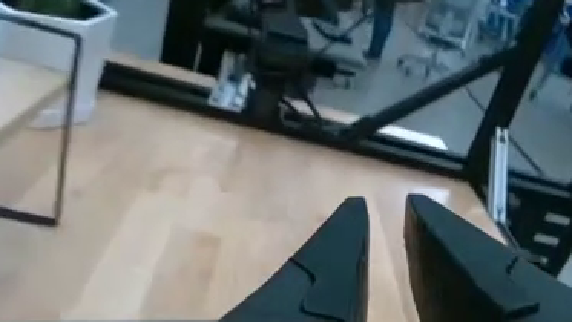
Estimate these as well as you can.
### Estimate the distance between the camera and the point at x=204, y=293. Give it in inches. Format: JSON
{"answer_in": 17.4}

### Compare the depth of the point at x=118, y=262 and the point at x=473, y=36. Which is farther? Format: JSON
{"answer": "point at x=473, y=36"}

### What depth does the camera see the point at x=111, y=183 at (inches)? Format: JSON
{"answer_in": 21.7}

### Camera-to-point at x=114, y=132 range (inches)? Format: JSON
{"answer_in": 25.5}

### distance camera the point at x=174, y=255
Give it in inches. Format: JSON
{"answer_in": 18.7}

